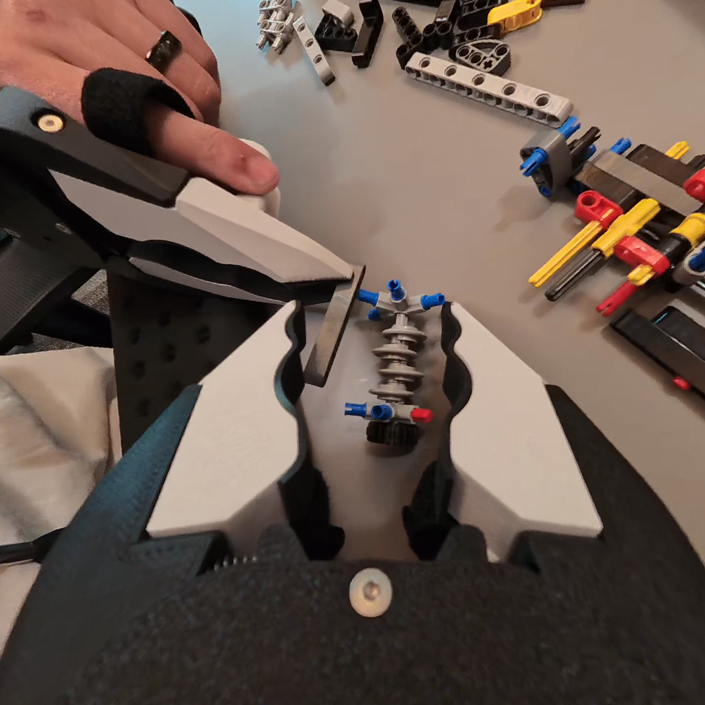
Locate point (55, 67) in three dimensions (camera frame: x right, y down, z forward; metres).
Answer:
(-0.099, -0.097, 0.128)

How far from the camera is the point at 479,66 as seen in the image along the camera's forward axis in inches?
6.23

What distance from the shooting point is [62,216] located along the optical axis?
144mm

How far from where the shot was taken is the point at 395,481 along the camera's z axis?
5.99 inches

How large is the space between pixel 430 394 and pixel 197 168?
12.4 cm

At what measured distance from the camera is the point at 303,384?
0.12 metres

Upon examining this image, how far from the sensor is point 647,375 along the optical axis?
117 millimetres

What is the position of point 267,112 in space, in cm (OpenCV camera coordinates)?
(-5.2, -15.3, 22.9)

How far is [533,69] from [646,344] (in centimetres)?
13.2

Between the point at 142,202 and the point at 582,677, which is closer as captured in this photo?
the point at 582,677

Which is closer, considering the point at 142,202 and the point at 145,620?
the point at 145,620

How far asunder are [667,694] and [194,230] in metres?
0.15

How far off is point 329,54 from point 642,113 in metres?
0.17

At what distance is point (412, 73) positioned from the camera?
7.11 inches

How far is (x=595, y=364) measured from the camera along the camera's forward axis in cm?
12.5

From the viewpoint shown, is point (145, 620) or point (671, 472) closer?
point (145, 620)

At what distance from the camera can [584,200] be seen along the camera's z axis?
0.13 m

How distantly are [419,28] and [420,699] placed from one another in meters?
0.26

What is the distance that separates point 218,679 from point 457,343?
0.09 m

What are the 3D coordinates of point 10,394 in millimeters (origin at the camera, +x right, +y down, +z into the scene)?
(-210, 25, 244)

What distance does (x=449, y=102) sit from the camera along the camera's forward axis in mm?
170
